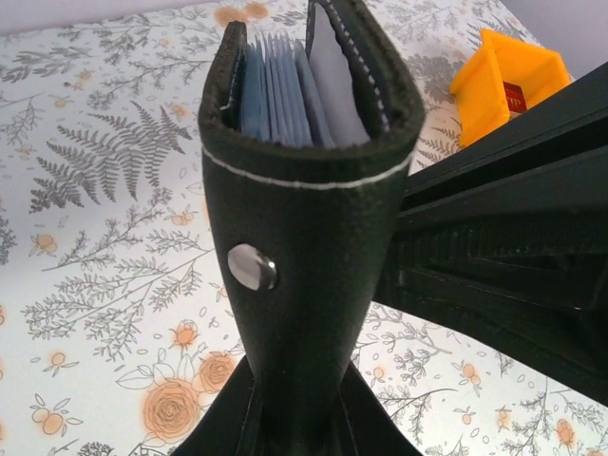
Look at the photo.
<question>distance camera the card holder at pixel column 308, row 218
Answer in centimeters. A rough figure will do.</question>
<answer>4</answer>
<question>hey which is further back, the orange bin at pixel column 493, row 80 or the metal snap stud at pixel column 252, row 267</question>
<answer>orange bin</answer>
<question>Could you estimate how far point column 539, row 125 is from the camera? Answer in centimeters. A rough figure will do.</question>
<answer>9</answer>
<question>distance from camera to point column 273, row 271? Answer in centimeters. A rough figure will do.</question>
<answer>5</answer>
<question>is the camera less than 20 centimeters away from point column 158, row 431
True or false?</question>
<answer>False</answer>
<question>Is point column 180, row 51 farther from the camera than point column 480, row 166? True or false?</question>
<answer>True</answer>
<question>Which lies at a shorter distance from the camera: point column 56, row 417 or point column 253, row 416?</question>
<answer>point column 253, row 416</answer>
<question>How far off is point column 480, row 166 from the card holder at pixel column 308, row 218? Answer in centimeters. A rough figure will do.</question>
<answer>6</answer>
